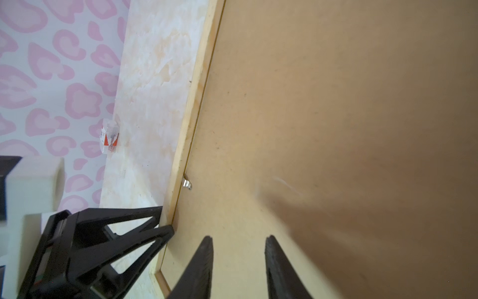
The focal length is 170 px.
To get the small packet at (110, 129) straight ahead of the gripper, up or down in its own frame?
down
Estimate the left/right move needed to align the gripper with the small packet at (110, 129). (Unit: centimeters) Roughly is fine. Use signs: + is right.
-29
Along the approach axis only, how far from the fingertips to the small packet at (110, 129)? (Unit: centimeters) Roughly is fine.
31
